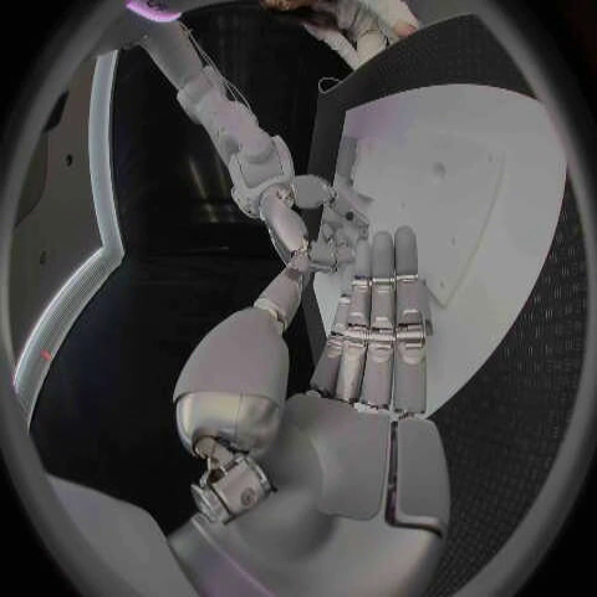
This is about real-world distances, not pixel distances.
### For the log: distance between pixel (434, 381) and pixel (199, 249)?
~898 mm

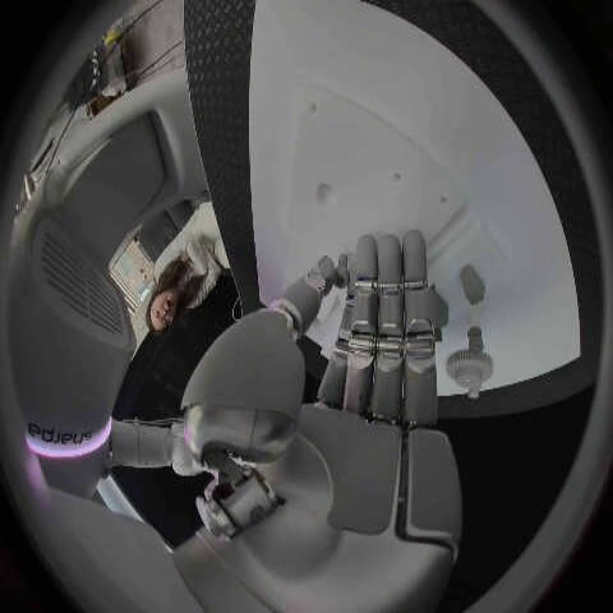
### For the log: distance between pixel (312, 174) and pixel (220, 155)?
~125 mm

